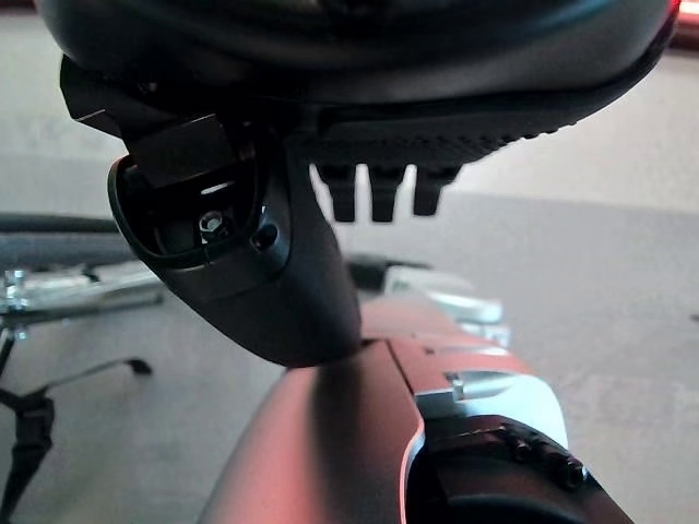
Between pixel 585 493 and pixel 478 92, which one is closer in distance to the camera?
pixel 478 92

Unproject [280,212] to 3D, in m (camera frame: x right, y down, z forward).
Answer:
(-0.013, -0.012, 0.064)

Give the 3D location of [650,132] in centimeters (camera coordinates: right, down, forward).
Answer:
(58.1, -27.1, 62.9)

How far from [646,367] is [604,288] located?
155 mm

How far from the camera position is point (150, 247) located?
0.060 metres

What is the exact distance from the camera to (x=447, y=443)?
4.84 inches

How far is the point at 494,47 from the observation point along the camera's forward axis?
0.150 ft

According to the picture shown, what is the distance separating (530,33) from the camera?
0.146 feet

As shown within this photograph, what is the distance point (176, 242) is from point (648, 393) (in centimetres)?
80.9

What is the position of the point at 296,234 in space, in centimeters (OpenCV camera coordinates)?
(-1.1, -0.8, 7.0)

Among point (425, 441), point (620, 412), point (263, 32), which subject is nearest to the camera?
point (263, 32)

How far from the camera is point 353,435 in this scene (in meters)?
0.125

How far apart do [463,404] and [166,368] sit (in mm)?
650

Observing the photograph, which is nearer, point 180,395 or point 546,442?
point 546,442

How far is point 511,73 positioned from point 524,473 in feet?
0.406

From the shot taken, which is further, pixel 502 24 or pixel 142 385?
pixel 142 385

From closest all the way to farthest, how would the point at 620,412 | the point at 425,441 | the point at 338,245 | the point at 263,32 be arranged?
the point at 263,32, the point at 338,245, the point at 425,441, the point at 620,412

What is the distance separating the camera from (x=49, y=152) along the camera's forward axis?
2.169 ft

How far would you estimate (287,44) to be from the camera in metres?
0.043

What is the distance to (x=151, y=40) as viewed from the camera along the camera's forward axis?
0.139 feet

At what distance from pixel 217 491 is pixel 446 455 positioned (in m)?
0.091

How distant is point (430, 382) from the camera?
14.5cm

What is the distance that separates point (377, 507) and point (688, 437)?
81.1cm
